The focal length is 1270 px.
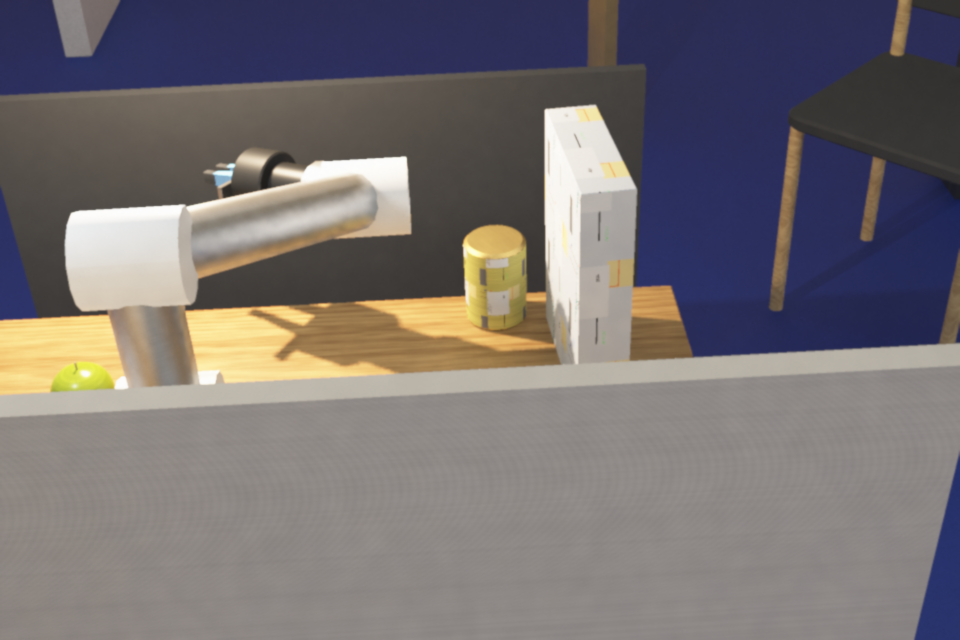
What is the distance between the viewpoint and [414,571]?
2.526ft

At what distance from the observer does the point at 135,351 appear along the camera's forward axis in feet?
3.690

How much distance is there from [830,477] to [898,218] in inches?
96.59

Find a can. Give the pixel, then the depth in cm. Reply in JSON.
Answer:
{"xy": [495, 277], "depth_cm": 149.9}

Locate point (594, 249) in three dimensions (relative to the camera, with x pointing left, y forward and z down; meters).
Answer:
(-0.116, 1.288, -0.071)

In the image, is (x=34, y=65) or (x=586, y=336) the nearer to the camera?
(x=586, y=336)

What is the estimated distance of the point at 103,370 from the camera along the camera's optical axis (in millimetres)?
1418

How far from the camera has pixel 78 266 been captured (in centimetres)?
105.8

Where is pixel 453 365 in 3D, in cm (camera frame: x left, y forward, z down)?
(3.1, 149.4, 5.3)

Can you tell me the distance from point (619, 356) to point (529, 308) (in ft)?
0.782

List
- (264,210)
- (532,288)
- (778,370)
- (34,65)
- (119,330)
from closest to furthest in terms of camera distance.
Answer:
1. (778,370)
2. (119,330)
3. (264,210)
4. (532,288)
5. (34,65)

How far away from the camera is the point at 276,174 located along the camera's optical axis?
145.6 cm

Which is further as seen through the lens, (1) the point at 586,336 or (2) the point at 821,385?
(1) the point at 586,336

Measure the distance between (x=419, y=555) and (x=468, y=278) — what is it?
2.575 feet

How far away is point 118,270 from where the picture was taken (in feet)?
3.481

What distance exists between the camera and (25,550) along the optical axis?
74.5 centimetres

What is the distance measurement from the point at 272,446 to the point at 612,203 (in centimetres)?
63.2

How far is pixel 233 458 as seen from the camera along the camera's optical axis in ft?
2.338
